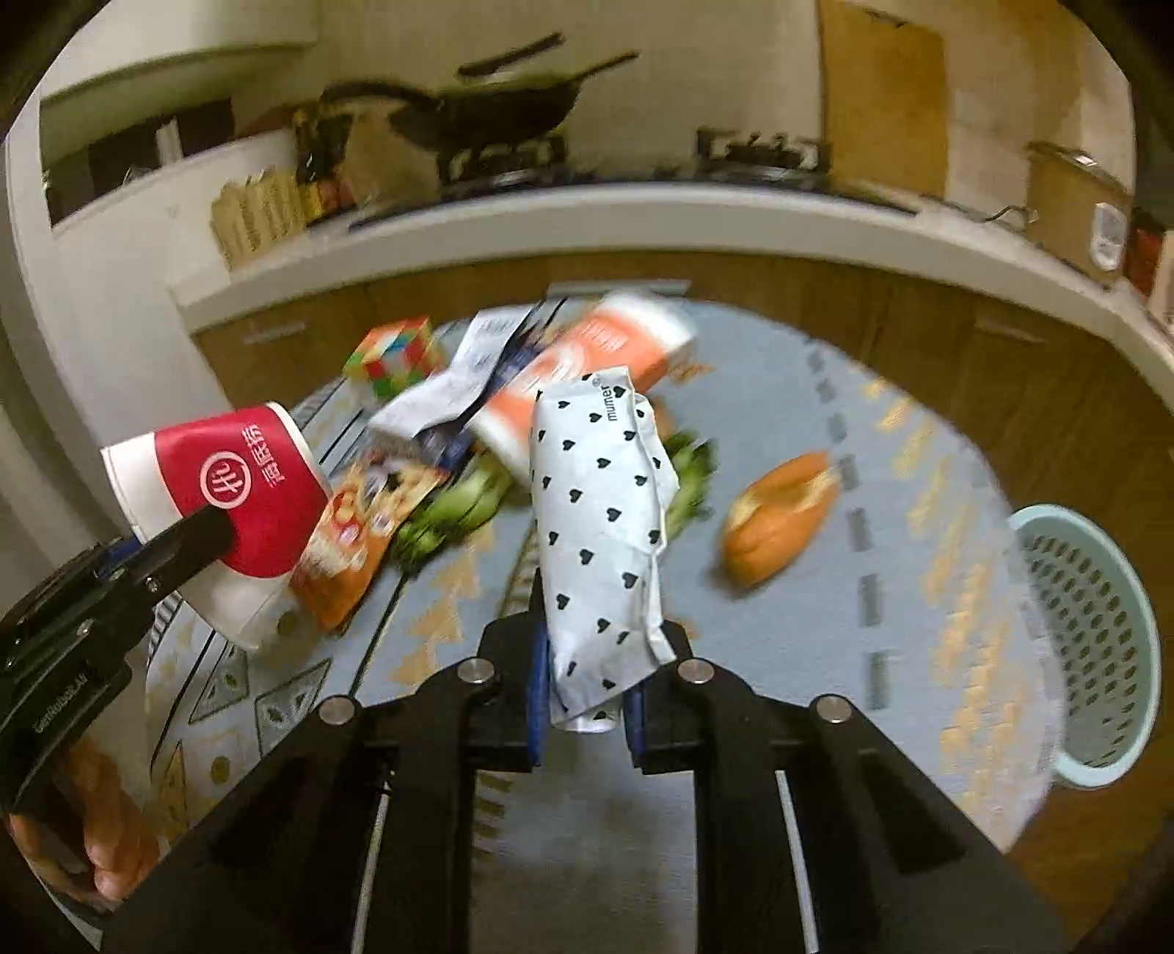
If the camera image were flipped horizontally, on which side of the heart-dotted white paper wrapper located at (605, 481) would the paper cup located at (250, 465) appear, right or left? Right.
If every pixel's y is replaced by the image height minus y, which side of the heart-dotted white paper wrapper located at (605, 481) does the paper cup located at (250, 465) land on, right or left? Left.
